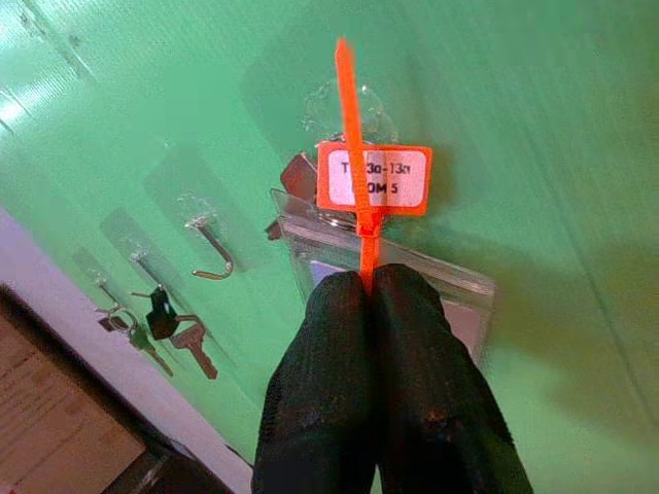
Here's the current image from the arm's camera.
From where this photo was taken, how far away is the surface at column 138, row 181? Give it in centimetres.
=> That's 18.1 cm.
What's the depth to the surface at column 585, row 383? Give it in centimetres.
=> 10.7 cm, roughly.
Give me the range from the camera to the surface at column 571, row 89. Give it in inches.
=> 2.7 in.
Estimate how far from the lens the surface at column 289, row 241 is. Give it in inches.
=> Looks like 5.2 in.
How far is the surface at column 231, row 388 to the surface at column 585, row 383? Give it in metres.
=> Looks like 0.237 m.
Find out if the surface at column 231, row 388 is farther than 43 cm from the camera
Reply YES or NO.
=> NO
